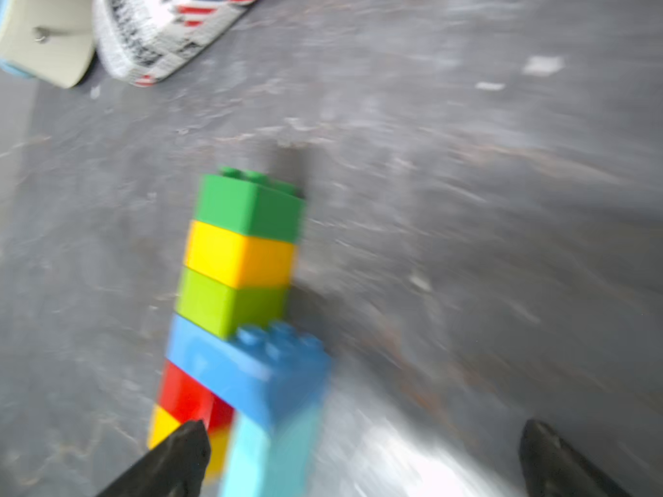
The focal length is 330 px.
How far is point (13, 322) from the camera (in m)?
0.30
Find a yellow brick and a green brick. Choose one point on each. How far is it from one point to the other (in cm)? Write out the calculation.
Yellow brick: pixel (248, 262), depth ≈ 12.9 cm
Green brick: pixel (248, 203), depth ≈ 12.6 cm
Gap across the image ≈ 2.1 cm
Depth gap = 12.9 - 12.6 = 0.3 cm
Straight-line distance = √(gap across the image² + depth gap²) = √(2.1² + 0.3²) = 2.1 cm
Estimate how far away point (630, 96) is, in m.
0.10
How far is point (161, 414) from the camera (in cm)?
13.5
